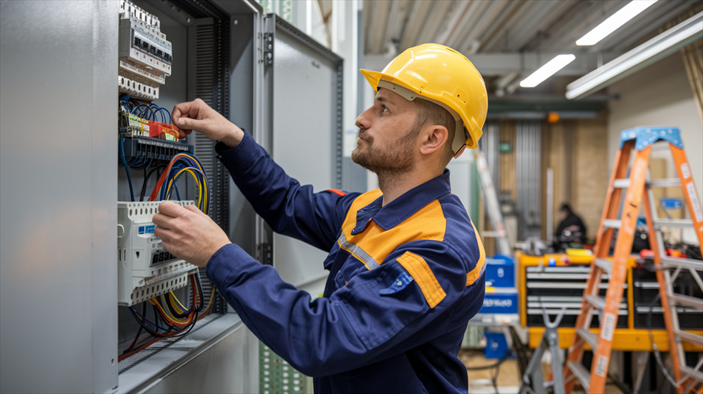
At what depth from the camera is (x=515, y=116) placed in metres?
6.64

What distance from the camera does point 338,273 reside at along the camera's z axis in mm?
1035

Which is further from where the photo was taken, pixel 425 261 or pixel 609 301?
pixel 609 301

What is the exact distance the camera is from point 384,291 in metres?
0.80

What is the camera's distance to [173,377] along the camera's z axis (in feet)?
3.36

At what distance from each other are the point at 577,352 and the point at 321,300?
3077 millimetres

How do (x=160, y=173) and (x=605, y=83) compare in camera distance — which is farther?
(x=605, y=83)

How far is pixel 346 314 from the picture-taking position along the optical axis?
80 cm

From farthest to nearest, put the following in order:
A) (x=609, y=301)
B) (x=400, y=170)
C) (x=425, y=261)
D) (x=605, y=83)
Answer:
1. (x=605, y=83)
2. (x=609, y=301)
3. (x=400, y=170)
4. (x=425, y=261)

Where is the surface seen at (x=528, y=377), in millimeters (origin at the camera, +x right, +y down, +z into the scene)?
(1158, 1180, 2678)

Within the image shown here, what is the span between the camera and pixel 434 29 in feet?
13.6

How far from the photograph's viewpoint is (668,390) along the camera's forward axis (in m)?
2.83

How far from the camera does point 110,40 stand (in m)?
0.84

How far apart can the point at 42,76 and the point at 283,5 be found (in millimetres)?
1017

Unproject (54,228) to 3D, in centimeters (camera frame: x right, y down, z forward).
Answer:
(-57, 6, 79)

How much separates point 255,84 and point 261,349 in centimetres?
96

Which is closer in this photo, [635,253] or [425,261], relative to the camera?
[425,261]

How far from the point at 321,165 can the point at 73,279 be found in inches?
47.9

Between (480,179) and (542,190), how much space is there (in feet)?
9.77

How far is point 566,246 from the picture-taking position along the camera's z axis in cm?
379

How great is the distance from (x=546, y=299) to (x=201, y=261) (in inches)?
125

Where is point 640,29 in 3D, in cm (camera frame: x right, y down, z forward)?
(297, -173, 422)

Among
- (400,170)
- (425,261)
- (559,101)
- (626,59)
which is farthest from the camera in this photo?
(559,101)
